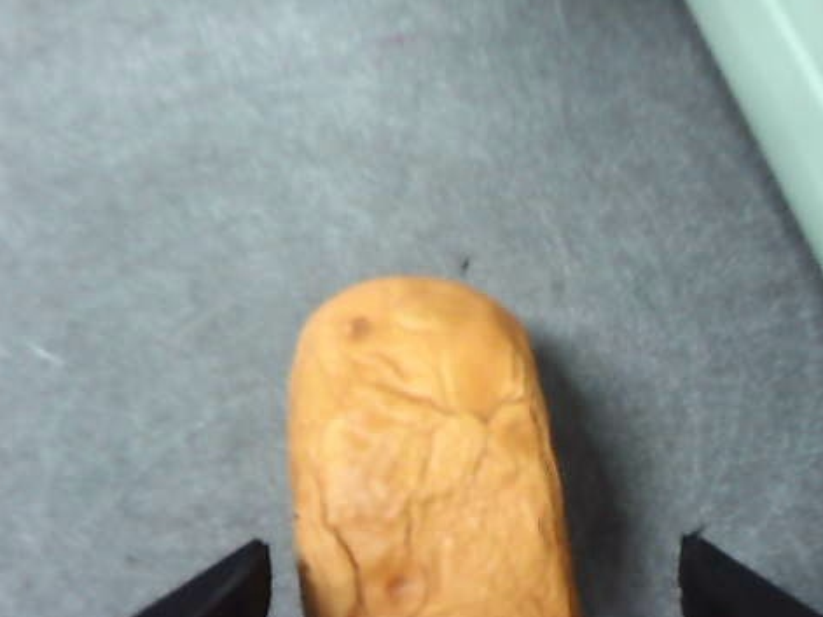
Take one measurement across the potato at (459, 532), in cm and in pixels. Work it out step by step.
Physical span ~ 4.2 cm
Edge pixels: (296, 552), (565, 520)
Span in the image = sqrt((565 - 296)**2 + (552 - 520)**2) = 271 px
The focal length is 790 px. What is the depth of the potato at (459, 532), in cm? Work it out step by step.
Distance = focal length * physical span / span in the image = 790 * 4.2 / 271 = 12.2 cm
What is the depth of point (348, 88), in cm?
20.3
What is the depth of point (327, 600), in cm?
11.8
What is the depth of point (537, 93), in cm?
19.9
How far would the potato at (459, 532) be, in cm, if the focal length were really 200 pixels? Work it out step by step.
Distance = focal length * physical span / span in the image = 200 * 4.2 / 271 = 3.1 cm
